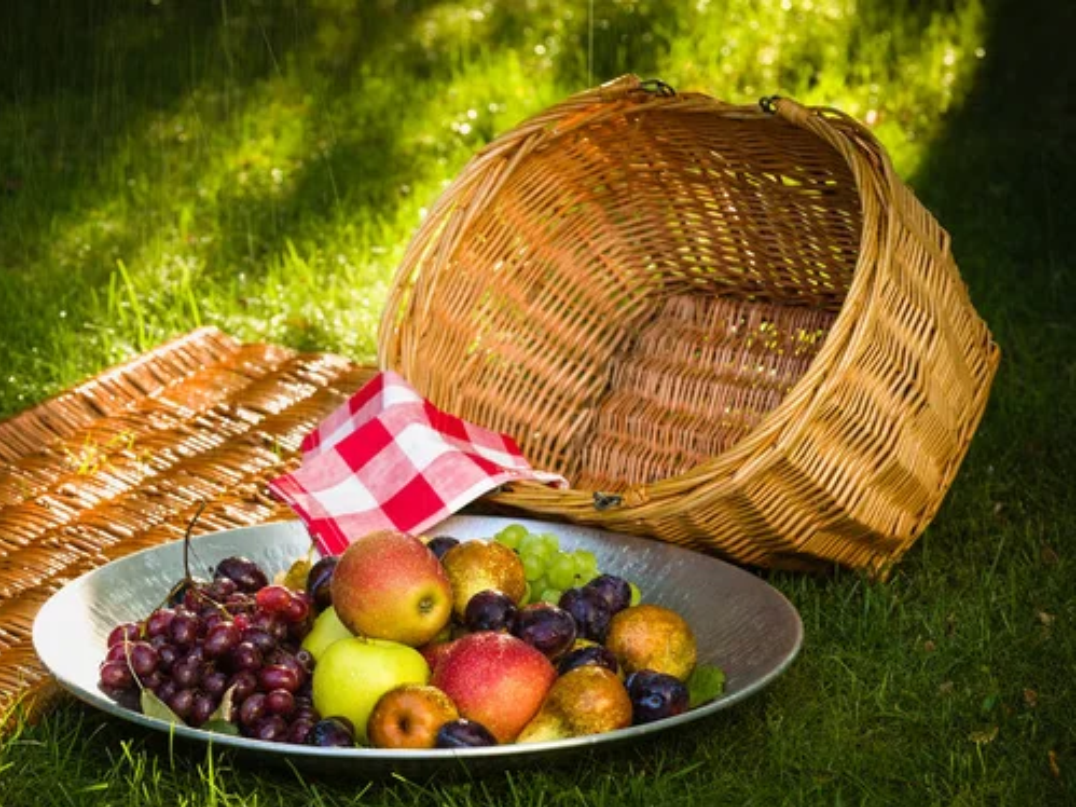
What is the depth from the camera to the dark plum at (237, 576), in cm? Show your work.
Edges: (217, 564), (266, 585)
Physical span parallel to the image plane ≈ 7.0 cm
Apparent span = √((266 - 217)² + (585 - 564)²) = 53 px
Focal length ≈ 1690 px
Depth = focal length × physical span / apparent span = 1690 × 7.0 / 53 = 223.2 cm
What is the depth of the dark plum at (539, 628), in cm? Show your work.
Edges: (518, 610), (573, 646)
Physical span parallel to the image plane ≈ 7.6 cm
Apparent span = √((573 - 518)² + (646 - 610)²) = 66 px
Depth = focal length × physical span / apparent span = 1690 × 7.6 / 66 = 194.6 cm
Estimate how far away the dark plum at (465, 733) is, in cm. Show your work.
Edges: (434, 740), (494, 737)
Physical span parallel to the image plane ≈ 6.3 cm
Apparent span = √((494 - 434)² + (740 - 737)²) = 60 px
Depth = focal length × physical span / apparent span = 1690 × 6.3 / 60 = 177.4 cm
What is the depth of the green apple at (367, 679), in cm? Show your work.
Edges: (322, 717), (399, 643)
Physical span parallel to the image plane ≈ 12.0 cm
Apparent span = √((399 - 322)² + (717 - 643)²) = 107 px
Depth = focal length × physical span / apparent span = 1690 × 12.0 / 107 = 189.5 cm
